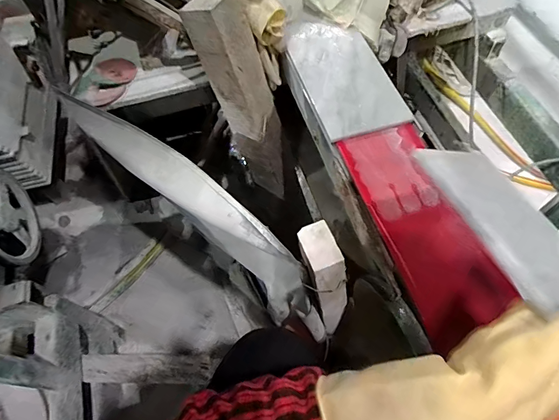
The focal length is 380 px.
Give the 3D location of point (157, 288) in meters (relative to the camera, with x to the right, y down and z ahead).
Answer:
(-0.394, 0.252, 1.240)

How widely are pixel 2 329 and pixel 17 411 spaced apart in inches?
6.87

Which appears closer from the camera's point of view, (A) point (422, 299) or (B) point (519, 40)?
(A) point (422, 299)

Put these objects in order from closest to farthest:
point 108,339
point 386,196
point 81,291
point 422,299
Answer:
point 422,299, point 386,196, point 108,339, point 81,291

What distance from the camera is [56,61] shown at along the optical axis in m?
0.69

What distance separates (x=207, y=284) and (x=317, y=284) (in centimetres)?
76.0

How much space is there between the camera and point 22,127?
1096 mm

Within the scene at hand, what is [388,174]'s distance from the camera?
0.59 meters

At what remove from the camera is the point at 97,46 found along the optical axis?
2.715ft

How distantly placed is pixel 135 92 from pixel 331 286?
1.793ft

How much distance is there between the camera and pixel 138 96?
774 millimetres

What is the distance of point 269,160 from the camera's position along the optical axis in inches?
33.34

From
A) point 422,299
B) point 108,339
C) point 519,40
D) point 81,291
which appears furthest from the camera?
point 519,40

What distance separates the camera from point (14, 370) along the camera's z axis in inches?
25.32

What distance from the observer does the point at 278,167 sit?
2.842ft

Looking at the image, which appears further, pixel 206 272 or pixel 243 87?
pixel 206 272

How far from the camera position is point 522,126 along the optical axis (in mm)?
1013

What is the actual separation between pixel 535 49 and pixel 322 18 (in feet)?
4.99

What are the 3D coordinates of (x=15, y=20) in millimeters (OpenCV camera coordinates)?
(-1030, -742, 1519)

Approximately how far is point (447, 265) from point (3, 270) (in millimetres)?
811

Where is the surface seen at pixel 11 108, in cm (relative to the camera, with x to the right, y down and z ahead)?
(-73.9, -27.9, 107.3)

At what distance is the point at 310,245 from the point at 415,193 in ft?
0.59

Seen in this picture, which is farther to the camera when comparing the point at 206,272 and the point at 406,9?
the point at 206,272
